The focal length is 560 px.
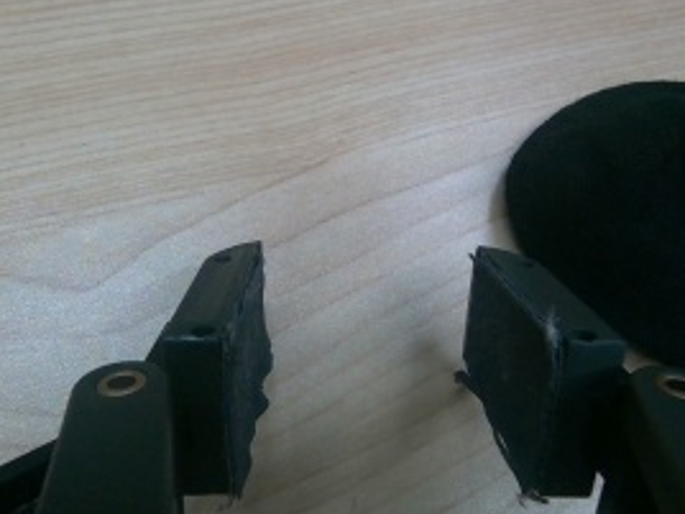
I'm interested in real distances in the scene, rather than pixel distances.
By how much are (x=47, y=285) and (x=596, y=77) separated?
5.64 inches

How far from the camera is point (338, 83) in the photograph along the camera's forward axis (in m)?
0.138

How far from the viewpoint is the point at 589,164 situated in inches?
5.15

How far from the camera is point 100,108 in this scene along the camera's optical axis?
0.411 feet

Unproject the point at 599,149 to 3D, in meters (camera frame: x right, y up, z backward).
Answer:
(0.060, 0.025, -0.133)

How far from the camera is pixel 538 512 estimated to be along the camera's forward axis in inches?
4.00

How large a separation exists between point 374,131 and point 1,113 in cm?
8.5

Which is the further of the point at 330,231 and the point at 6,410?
the point at 330,231

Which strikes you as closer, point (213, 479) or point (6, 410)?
point (213, 479)

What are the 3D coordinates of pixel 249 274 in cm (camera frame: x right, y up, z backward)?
(-1.5, -0.3, -8.6)

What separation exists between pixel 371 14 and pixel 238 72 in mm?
41

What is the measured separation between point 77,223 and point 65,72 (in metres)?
0.041

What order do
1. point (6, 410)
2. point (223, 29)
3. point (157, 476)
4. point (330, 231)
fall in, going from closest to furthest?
point (157, 476) → point (6, 410) → point (330, 231) → point (223, 29)

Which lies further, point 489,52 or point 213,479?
point 489,52

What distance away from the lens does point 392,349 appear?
0.111 metres

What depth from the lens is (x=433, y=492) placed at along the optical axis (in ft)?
0.330

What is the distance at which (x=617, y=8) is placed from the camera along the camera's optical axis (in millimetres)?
163

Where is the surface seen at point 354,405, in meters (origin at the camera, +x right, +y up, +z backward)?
(0.002, -0.028, -0.105)

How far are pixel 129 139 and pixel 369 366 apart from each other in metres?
0.073

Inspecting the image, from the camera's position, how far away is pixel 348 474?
0.100 metres

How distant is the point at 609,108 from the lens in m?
0.143

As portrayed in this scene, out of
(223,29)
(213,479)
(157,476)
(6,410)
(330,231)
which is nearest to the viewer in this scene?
(157,476)
